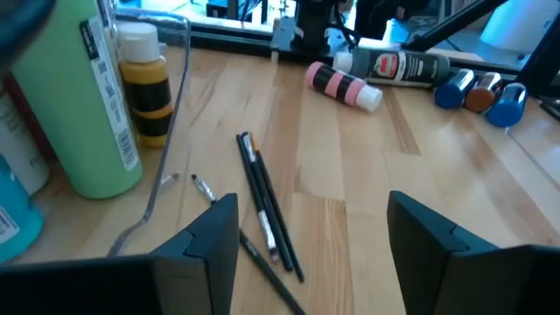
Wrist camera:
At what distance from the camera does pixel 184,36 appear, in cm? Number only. 47.1
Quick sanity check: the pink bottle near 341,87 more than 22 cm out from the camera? Yes.
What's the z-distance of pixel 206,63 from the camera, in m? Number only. 0.427
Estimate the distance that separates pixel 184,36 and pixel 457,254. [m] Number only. 0.510
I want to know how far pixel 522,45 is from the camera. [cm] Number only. 320.4
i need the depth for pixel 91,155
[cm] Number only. 19.3
